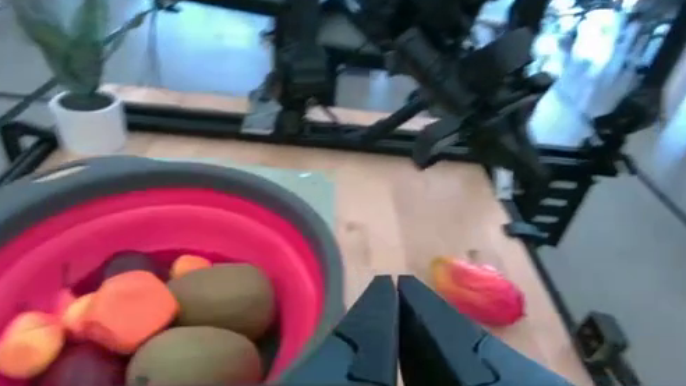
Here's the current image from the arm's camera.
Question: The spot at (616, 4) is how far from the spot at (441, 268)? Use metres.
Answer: approx. 4.982 metres

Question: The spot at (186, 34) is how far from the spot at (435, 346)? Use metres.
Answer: approx. 4.188 metres

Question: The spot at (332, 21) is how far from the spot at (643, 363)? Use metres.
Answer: approx. 1.573 metres

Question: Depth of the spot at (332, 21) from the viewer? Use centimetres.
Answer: approx. 125.0 centimetres

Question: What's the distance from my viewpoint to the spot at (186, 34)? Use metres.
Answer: approx. 3.812 metres

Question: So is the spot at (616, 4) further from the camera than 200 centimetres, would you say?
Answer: yes

